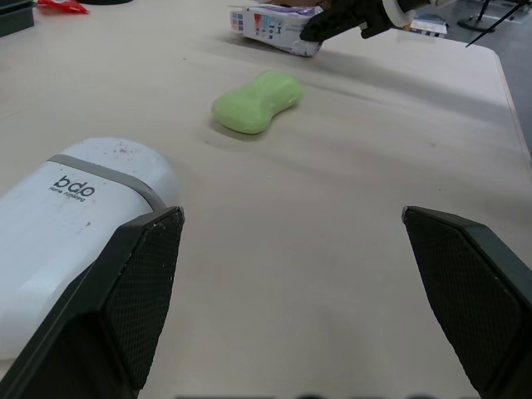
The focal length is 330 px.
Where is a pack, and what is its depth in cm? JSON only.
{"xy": [274, 19], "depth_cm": 38.0}
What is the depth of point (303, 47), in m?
0.395
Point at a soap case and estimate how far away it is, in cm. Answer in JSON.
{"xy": [66, 224], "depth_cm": 12.7}
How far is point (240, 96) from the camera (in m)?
0.256
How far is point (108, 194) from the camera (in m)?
0.141
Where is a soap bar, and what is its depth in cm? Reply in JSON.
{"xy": [255, 100], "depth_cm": 25.7}
